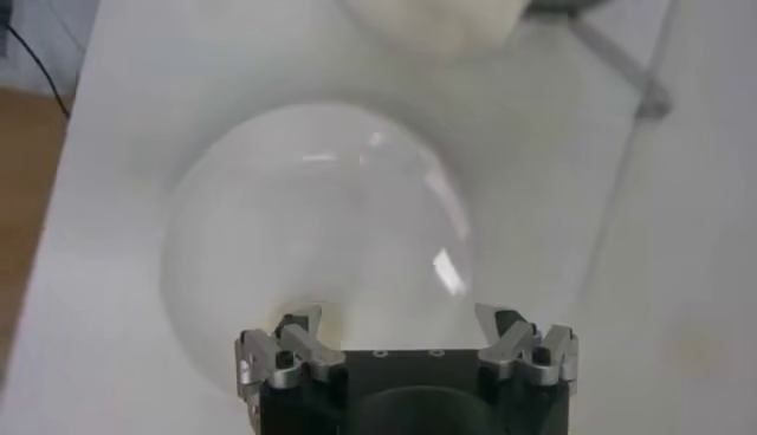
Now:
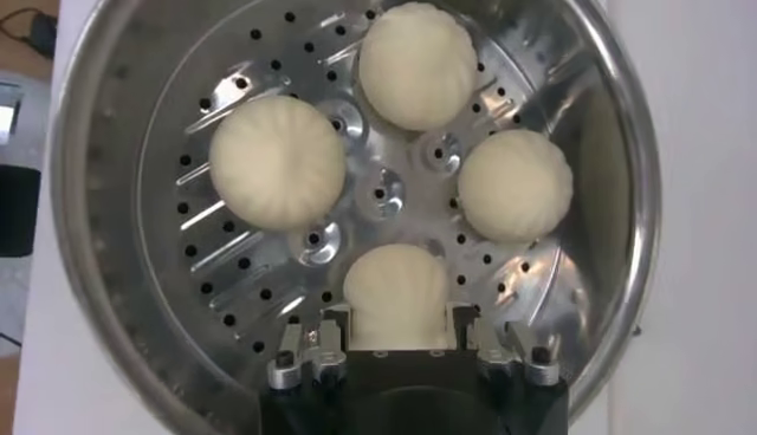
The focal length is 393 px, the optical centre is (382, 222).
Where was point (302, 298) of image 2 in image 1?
out of view
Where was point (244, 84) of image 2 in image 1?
out of view
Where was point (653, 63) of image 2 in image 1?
out of view
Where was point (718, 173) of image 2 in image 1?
out of view
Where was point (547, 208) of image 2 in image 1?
out of view
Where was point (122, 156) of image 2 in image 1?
out of view
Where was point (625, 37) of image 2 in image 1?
out of view
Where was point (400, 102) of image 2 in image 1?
out of view
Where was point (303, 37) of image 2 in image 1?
out of view
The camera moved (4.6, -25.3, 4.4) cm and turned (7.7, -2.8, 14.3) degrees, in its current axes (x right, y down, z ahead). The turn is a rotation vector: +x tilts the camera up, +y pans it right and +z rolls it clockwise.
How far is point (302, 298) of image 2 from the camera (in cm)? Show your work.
Same point in image 1: out of view, so can't triangulate
Estimated depth ≈ 23.4 cm
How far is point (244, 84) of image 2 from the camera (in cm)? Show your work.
Same point in image 1: out of view, so can't triangulate
Estimated depth ≈ 23.6 cm
